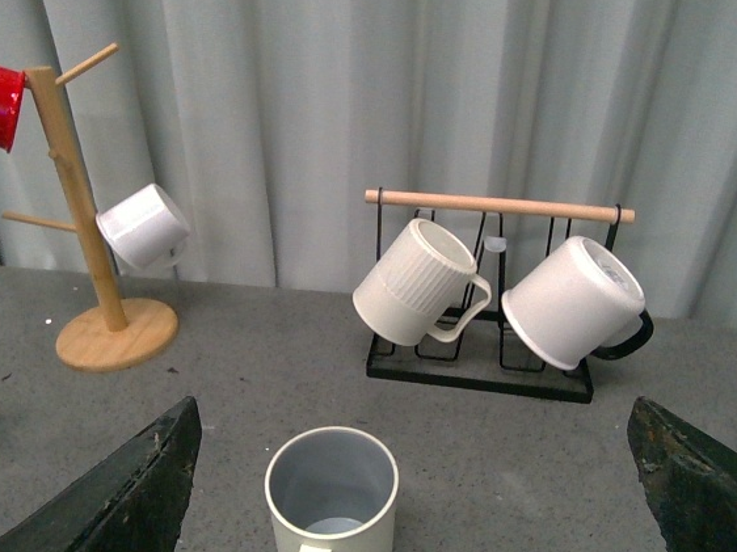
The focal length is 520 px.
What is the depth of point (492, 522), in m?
0.40
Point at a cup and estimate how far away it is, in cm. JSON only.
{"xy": [332, 477], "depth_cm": 37.9}
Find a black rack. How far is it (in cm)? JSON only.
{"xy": [496, 365], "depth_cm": 55.5}
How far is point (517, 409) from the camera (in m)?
0.50
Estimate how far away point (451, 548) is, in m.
0.38
